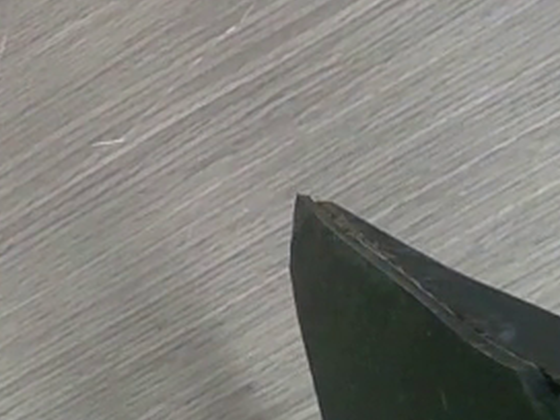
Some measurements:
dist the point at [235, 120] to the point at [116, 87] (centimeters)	4.6
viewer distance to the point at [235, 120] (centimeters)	31.4
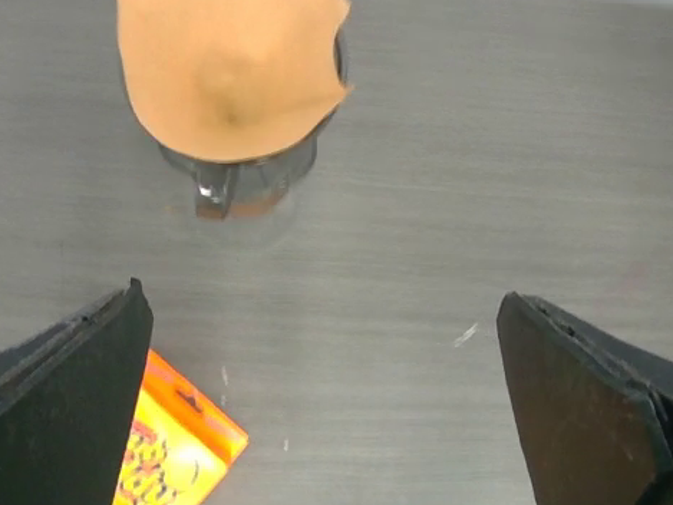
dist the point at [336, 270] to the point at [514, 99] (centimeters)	22.1
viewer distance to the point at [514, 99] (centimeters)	53.7
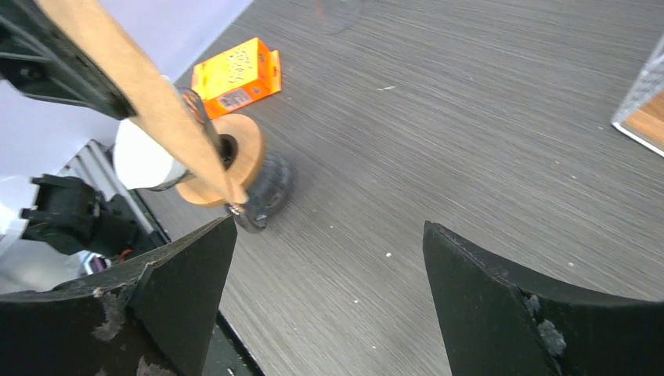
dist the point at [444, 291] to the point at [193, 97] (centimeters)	30.9
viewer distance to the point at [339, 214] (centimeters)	42.6
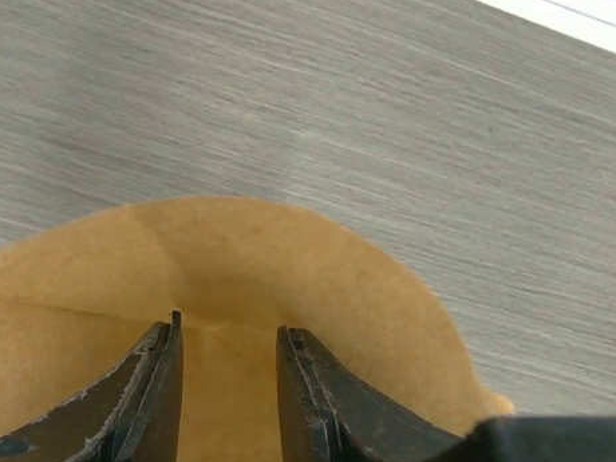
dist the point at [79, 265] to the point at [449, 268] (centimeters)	26.7
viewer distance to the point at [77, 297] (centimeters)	15.2
